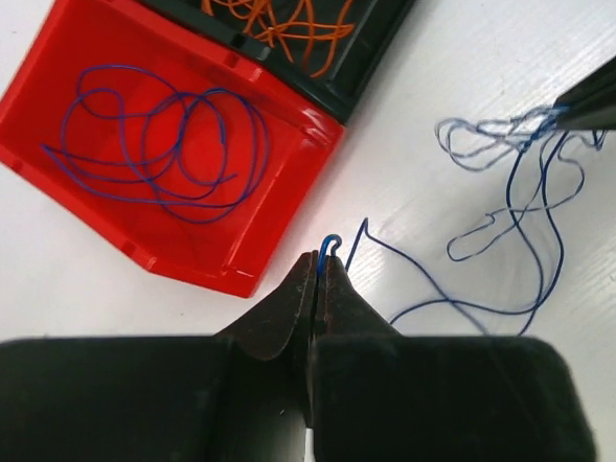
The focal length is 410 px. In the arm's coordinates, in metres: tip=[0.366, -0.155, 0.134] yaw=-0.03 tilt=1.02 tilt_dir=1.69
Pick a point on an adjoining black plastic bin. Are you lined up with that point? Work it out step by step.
Adjoining black plastic bin: pixel (349, 77)
Where the gripper would land, going straight down: (373, 262)
Offset right in the picture ~ -0.005 m
Offset up in the picture ~ 0.105 m
Picture right, in the arm's axes = (cos(yaw), sin(yaw)) = (cos(-0.03), sin(-0.03)) = (1.000, -0.030)
Picture up, in the arm's axes = (-sin(yaw), cos(yaw)) = (0.030, 1.000)
Move = offset right * picture right + offset up * picture up = -0.005 * (1.000, -0.030) + 0.105 * (0.030, 1.000) = (-0.002, 0.105) m
New position = tip + move = (0.366, -0.155) + (-0.002, 0.105) = (0.364, -0.050) m
Length of the move = sqrt((-0.002)**2 + 0.105**2) = 0.105 m
Lined up (within 0.02 m)? 0.105 >= 0.02, so no
